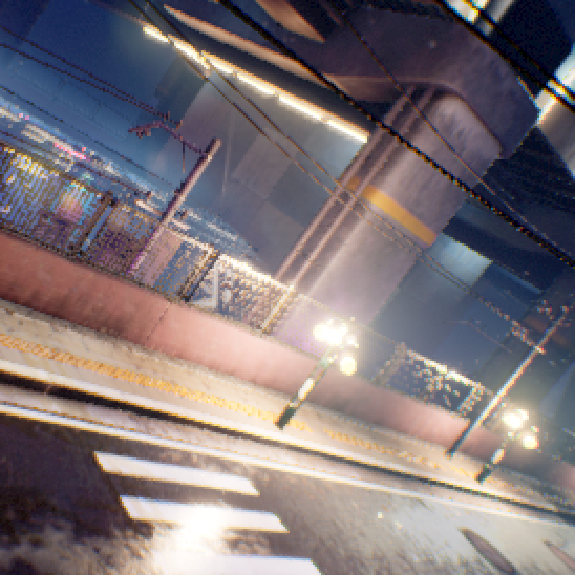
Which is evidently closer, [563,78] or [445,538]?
[445,538]

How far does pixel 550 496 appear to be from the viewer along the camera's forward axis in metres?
27.6

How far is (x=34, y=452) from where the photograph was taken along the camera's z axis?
743 cm

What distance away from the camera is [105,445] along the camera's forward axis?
341 inches

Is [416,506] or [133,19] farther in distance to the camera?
[133,19]

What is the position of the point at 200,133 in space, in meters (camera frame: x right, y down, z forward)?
(-4.99, -8.62, 36.49)

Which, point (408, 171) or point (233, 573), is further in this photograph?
point (408, 171)

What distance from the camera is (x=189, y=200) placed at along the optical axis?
32.2 m

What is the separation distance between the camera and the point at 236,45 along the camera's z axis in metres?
22.3

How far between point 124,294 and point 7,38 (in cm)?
3328

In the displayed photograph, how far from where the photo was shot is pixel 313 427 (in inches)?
593

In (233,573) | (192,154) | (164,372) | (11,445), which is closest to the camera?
(11,445)

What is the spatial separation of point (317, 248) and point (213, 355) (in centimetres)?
482

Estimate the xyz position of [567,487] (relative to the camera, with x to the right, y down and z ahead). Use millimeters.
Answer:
(11683, 8527, 32569)

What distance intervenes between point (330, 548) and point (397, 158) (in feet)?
31.5

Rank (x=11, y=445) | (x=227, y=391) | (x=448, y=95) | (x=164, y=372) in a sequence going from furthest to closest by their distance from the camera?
(x=448, y=95)
(x=227, y=391)
(x=164, y=372)
(x=11, y=445)

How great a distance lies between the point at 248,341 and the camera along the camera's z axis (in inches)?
551

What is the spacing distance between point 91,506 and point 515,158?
22.0 meters

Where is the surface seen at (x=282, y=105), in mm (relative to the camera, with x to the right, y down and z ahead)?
(-462, -9150, 33520)

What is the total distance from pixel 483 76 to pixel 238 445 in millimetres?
10614

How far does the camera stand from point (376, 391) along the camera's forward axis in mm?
18237

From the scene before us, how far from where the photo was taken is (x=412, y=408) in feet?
65.3

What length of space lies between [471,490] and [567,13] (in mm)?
12604
